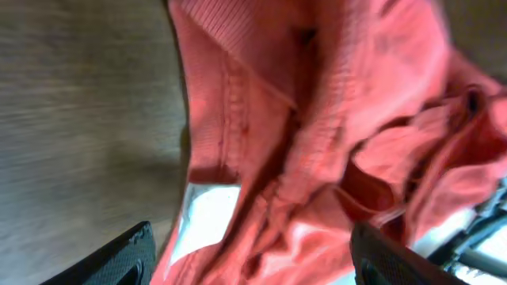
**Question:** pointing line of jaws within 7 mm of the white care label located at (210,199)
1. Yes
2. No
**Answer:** 2

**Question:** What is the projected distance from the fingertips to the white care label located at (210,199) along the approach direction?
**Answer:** 1.7 cm.

